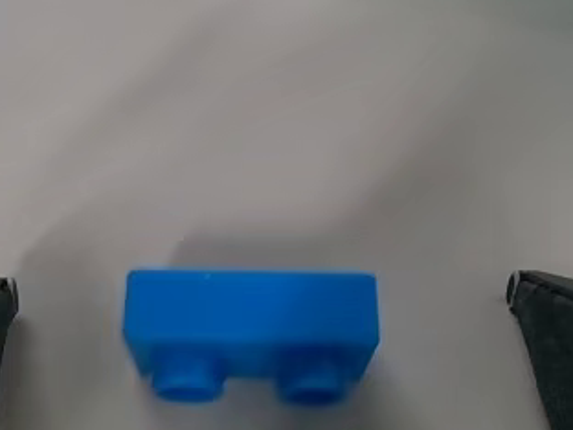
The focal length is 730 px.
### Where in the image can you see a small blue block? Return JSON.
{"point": [252, 329]}

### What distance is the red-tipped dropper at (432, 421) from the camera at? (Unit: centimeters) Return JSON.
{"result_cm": null}

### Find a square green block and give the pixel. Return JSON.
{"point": null}

